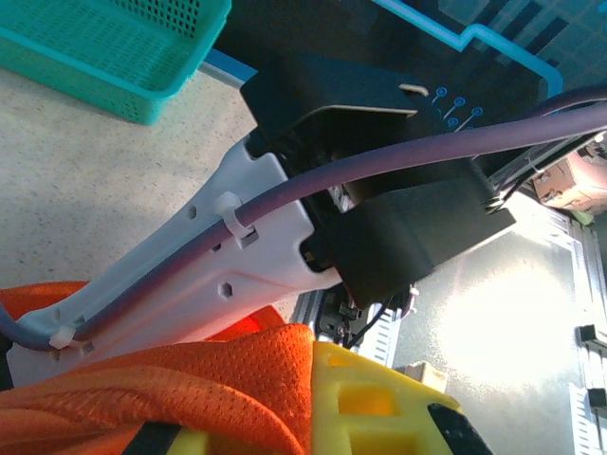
[request] Please tell me the depth of pixel x=330, y=129 as seen from the camera.
[reply] About 17.0 cm.
[request] Tell me the distance from the viewpoint to pixel x=130, y=344.
[reply] Approximately 16.3 cm.
[request] Determine the distance from pixel x=130, y=344 to pixel x=190, y=233.
[reply] approx 6.0 cm
[request] What's the distance between pixel x=280, y=193 and pixel x=60, y=175?
[reply] That's roughly 45.7 cm.
[request] How far is pixel x=330, y=129 away from pixel x=557, y=38?
[reply] Looks like 51.7 cm.
